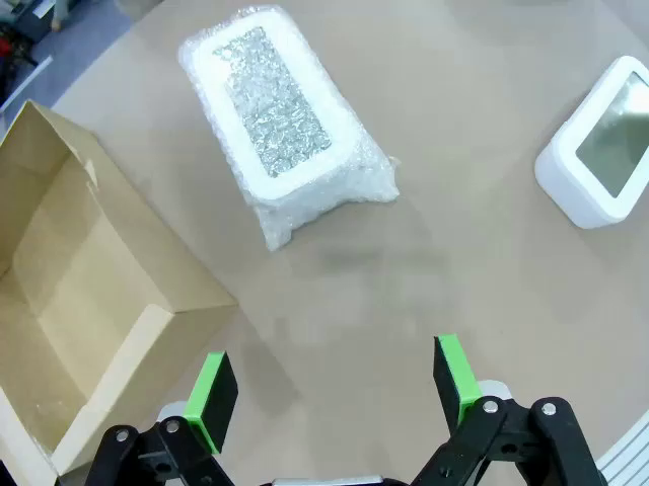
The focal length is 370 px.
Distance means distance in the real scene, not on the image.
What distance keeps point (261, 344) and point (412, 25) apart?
0.912ft

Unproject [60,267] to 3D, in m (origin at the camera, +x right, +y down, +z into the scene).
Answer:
(-0.257, 0.018, 0.291)

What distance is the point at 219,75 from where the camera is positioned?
0.718 ft

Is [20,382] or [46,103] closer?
[20,382]

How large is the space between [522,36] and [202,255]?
12.55 inches

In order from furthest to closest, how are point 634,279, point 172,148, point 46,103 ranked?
1. point 46,103
2. point 172,148
3. point 634,279

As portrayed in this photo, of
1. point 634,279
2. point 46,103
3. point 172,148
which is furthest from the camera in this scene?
point 46,103

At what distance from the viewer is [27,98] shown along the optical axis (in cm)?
161.0

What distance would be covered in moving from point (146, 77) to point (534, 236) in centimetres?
36.1

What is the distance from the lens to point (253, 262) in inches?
10.28

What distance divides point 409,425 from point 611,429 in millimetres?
171

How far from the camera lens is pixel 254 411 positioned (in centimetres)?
25.0

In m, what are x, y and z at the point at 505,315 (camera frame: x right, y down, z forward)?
(0.121, 0.045, 0.229)

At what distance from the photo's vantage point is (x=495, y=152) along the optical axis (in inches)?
9.45

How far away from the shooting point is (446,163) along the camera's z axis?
24.5cm

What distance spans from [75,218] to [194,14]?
0.230 m

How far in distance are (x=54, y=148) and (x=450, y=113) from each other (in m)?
0.353

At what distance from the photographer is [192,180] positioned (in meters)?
0.276

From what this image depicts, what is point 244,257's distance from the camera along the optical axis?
26.3 cm

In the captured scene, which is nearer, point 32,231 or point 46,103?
point 32,231

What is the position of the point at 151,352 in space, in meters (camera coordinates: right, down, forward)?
(-0.096, 0.056, 0.181)

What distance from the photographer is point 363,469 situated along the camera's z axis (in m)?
0.232
